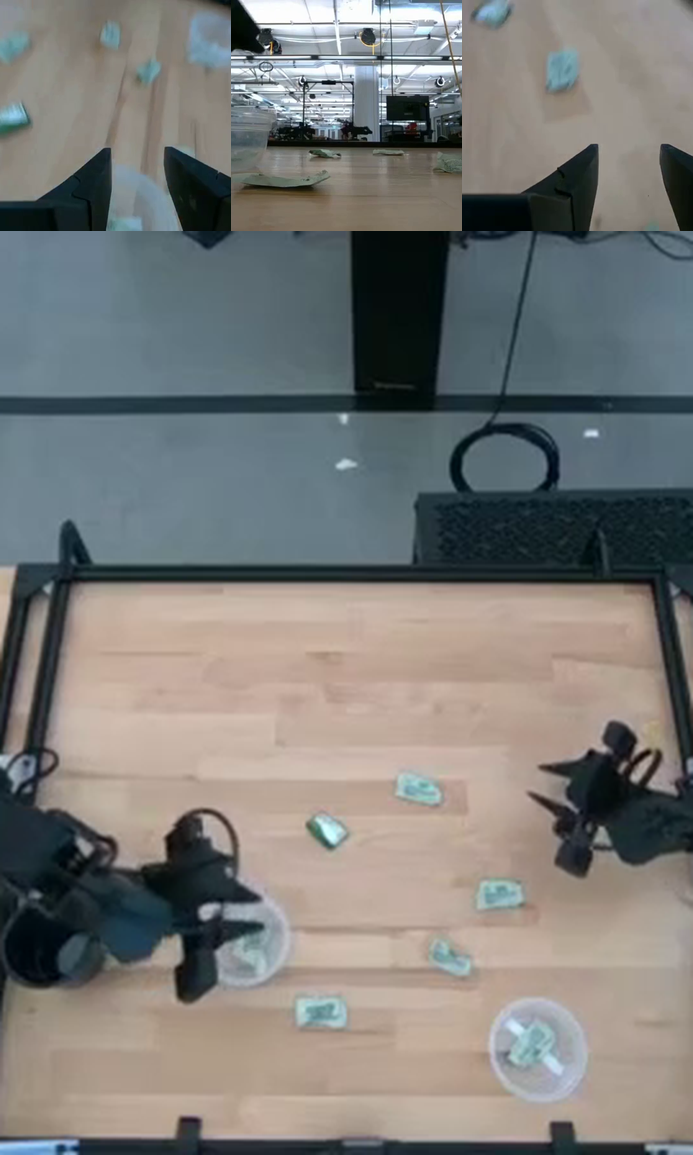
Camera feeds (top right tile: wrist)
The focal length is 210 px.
the crinkled green-and-white packet at pixel [561, 68] position wrt fingertips: Left by 0.06 metres, up by 0.03 metres and forward by 0.13 metres
